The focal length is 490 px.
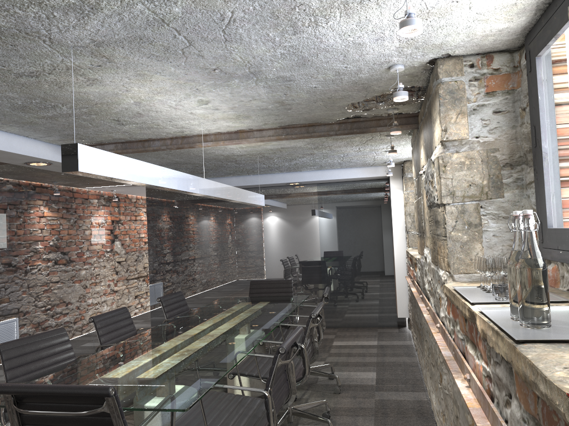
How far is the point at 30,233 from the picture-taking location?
4.94 metres

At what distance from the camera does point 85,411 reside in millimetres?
1742

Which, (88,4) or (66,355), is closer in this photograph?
(88,4)

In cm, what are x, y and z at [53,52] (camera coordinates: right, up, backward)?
(-97, 68, -208)

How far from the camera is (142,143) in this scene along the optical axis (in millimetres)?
3994

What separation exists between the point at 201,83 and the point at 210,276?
16.1 feet

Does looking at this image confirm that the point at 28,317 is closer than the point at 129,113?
No

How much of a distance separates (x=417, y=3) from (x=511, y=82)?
78cm

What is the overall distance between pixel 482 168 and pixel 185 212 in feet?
18.2

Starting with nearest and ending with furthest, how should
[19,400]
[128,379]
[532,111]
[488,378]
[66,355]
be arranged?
[488,378] → [19,400] → [532,111] → [128,379] → [66,355]

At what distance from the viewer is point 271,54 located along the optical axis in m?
2.21

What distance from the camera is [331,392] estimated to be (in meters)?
4.07

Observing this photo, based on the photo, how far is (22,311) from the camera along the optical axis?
4.77 meters

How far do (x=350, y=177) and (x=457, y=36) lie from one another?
4326 mm

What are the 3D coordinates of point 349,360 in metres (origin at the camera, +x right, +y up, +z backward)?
(0.67, -1.52, -5.05)

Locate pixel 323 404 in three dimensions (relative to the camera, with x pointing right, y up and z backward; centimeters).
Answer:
(27, -135, -347)

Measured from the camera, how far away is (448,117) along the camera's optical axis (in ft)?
7.64

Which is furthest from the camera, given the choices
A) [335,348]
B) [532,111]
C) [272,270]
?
[272,270]

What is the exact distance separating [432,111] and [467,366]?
4.59 feet

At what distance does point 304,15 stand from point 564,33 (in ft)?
3.11

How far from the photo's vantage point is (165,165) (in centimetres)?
539

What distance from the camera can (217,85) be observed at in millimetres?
2629
